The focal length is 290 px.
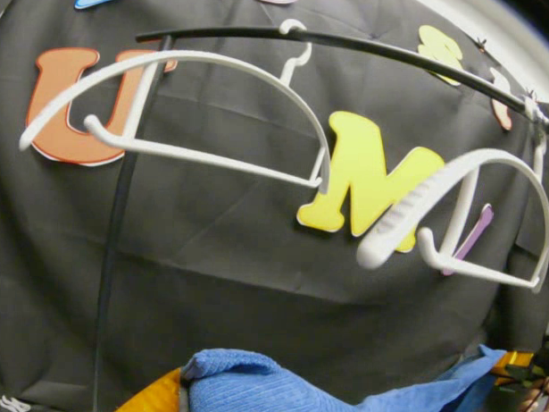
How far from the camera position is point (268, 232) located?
1.888ft

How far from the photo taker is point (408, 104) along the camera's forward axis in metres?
0.604

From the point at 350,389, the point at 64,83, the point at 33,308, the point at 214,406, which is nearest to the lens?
the point at 214,406

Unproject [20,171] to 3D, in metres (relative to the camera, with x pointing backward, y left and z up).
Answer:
(-0.413, 0.506, 0.108)

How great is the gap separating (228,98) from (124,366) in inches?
32.11

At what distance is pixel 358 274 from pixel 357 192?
21.8cm

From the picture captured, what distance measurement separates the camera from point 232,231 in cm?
55.5

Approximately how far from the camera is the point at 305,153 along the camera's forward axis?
0.563m

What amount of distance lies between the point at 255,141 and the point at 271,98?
0.106 meters

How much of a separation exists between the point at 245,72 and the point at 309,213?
344 millimetres

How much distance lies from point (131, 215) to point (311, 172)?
36.7 cm

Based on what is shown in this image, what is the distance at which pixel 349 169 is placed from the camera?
1.911 feet

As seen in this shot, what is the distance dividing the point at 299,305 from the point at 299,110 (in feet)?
1.599

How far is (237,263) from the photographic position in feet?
1.880

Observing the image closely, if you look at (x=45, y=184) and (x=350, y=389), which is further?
(x=350, y=389)

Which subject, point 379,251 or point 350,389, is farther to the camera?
point 350,389

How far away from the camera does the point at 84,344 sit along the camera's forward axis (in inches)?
21.94

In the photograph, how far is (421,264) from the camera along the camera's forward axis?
2.105ft

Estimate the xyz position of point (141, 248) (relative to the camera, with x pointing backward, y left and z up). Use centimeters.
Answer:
(-51.1, 26.1, -9.4)

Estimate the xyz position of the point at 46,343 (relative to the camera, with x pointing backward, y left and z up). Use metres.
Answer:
(-0.532, 0.638, -0.445)

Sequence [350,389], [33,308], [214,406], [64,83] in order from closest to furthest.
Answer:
[214,406]
[64,83]
[33,308]
[350,389]

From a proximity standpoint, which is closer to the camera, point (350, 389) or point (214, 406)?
point (214, 406)

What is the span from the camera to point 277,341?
0.659 m
